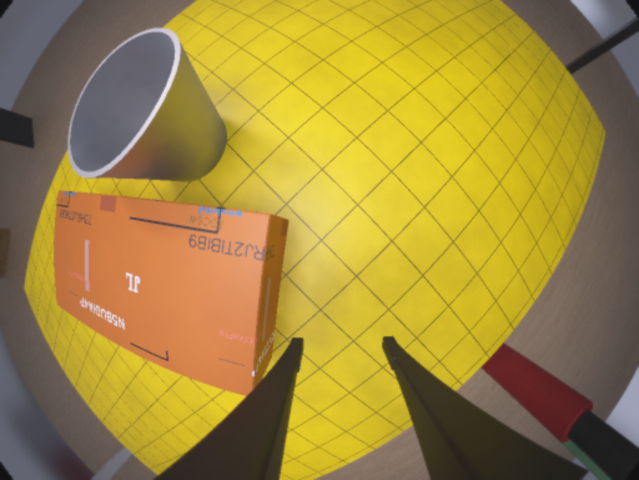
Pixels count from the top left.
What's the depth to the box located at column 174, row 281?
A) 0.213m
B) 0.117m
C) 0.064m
B
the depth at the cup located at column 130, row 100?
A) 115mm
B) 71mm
A
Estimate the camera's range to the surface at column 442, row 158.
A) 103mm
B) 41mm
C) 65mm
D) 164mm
D
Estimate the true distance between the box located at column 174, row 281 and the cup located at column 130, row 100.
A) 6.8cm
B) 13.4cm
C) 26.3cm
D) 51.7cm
B
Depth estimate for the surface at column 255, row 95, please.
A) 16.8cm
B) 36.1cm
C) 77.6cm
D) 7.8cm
A
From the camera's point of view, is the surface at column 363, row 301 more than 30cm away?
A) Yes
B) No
B
